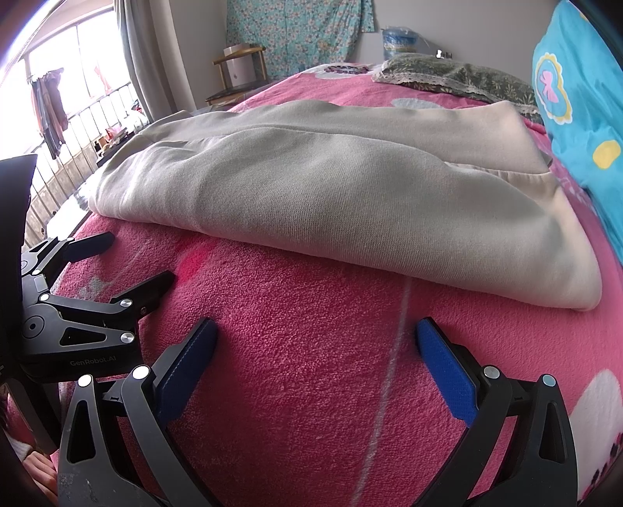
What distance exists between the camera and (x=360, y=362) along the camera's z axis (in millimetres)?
86

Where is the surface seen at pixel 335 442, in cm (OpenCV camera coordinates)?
(0.5, 6.5, 6.8)

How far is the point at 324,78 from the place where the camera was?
1.607ft

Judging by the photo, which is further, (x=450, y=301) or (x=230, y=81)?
(x=230, y=81)

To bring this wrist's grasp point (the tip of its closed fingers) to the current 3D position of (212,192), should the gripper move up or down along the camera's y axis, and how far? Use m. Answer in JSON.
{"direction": "up", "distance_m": 0.069}

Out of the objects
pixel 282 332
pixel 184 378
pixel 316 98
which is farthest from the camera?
pixel 316 98

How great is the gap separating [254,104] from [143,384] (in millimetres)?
545

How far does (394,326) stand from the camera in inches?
3.73

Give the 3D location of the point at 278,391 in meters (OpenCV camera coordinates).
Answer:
(-0.017, 0.050, 0.082)

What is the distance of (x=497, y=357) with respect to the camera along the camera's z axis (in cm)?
7.8

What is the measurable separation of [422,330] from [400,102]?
1.156 ft

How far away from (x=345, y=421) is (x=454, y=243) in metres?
0.078

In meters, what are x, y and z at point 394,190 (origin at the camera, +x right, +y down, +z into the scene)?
(0.029, -0.028, 0.090)

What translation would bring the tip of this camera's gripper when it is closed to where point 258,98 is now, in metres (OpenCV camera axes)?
(-0.150, -0.420, 0.335)

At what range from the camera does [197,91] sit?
1.920 m

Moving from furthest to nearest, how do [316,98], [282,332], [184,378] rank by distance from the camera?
1. [316,98]
2. [282,332]
3. [184,378]

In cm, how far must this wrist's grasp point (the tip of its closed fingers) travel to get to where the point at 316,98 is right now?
40.7

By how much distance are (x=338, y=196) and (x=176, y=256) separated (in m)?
0.106

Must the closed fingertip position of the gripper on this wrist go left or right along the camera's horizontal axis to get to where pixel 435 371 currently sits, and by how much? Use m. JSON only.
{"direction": "right", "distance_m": 0.042}

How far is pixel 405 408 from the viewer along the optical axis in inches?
2.89

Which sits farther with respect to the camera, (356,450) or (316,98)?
(316,98)

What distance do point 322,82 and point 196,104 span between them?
8.101ft

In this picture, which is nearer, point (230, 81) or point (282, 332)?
point (282, 332)

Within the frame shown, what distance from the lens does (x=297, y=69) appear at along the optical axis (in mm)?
1841

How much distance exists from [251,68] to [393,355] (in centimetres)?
305.2

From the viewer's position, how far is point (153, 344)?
0.306 feet

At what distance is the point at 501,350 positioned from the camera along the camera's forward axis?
79 mm
